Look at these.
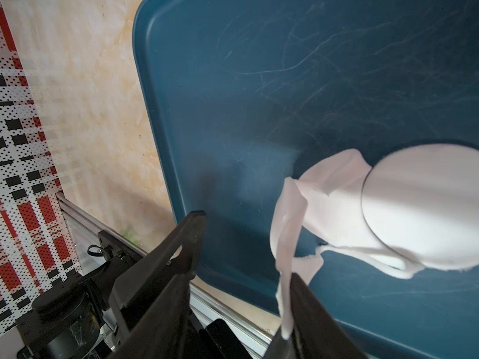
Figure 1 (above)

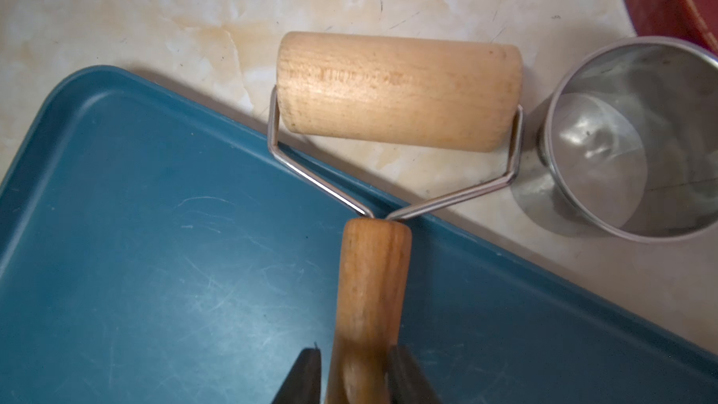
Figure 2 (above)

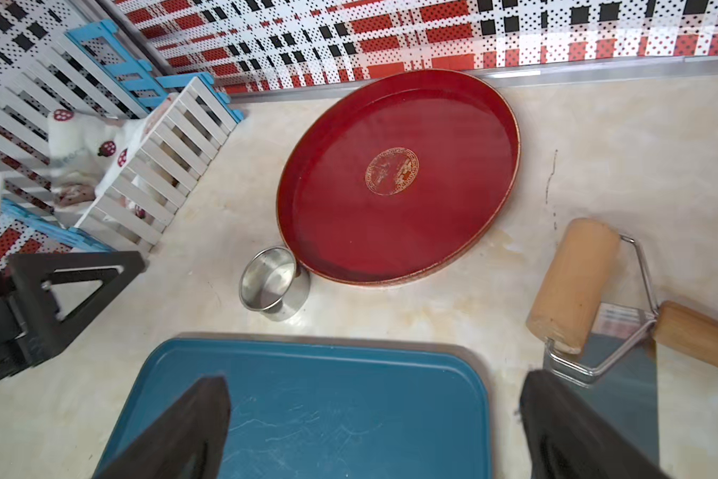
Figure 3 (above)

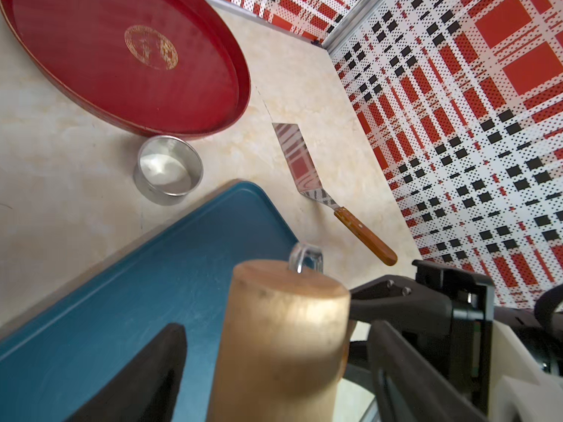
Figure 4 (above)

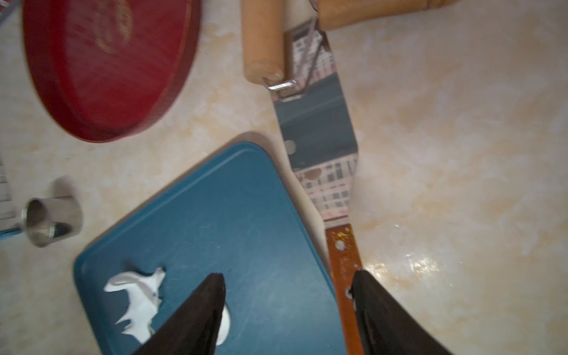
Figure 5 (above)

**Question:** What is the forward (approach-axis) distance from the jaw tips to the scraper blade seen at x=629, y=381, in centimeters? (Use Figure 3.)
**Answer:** 11.4 centimetres

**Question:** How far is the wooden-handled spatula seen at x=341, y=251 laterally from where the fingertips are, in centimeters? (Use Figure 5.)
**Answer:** 4.2 centimetres to the right

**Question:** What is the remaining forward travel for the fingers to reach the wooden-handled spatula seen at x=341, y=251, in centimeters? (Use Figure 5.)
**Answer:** 5.0 centimetres

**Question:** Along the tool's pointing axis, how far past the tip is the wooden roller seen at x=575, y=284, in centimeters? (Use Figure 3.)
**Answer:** 15.4 centimetres

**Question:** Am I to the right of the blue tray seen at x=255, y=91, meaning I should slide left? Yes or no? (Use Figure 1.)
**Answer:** no

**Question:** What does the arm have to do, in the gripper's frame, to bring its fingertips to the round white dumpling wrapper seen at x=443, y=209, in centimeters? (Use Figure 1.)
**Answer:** 10.9 centimetres to the right, 2.5 centimetres up and 2.5 centimetres forward

